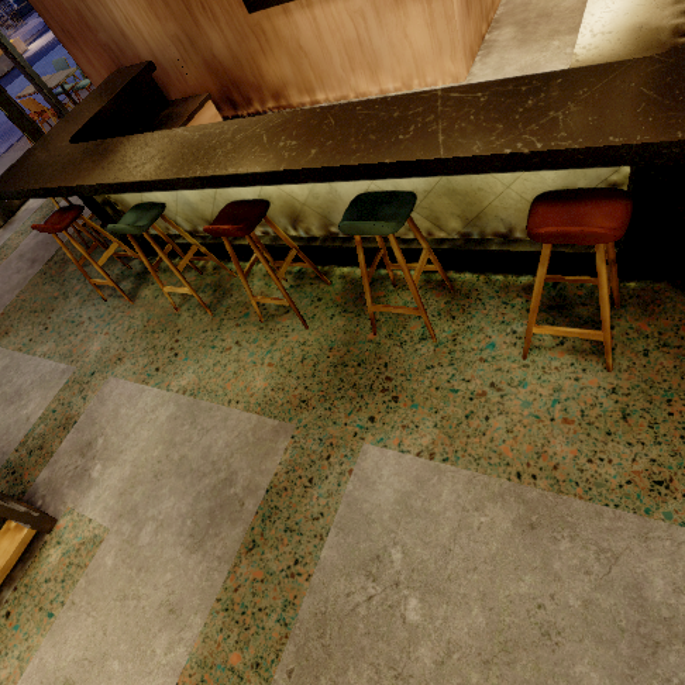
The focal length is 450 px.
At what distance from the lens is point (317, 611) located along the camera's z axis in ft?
7.45

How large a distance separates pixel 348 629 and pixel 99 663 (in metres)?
1.47

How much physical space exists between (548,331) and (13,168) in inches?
193

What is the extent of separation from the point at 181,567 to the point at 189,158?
101 inches

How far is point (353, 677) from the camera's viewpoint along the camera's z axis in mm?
2058

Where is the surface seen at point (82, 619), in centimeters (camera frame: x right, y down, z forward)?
(-154, 165, 271)

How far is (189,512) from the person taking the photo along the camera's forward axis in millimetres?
2873

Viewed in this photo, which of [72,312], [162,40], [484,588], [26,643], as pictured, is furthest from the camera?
[162,40]

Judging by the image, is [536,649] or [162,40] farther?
[162,40]

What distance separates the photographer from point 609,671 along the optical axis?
1762 millimetres

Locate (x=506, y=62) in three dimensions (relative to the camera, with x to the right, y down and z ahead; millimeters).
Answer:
(1691, -2870, 4593)

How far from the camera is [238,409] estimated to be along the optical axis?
3.21m

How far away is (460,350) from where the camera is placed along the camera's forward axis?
2841mm

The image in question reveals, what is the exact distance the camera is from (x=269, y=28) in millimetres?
5012

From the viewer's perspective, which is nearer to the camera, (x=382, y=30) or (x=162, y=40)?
(x=382, y=30)

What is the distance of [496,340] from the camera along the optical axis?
2787mm

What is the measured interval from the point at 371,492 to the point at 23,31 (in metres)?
29.3

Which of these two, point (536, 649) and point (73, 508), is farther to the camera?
point (73, 508)

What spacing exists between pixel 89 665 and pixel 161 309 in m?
2.74

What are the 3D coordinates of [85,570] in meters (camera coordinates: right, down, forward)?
(-1.63, 1.45, 2.91)

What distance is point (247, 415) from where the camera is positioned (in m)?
3.16

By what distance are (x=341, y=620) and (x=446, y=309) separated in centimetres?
194

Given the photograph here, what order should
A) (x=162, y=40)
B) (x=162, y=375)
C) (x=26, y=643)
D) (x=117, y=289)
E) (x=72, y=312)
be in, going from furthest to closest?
(x=162, y=40)
(x=72, y=312)
(x=117, y=289)
(x=162, y=375)
(x=26, y=643)
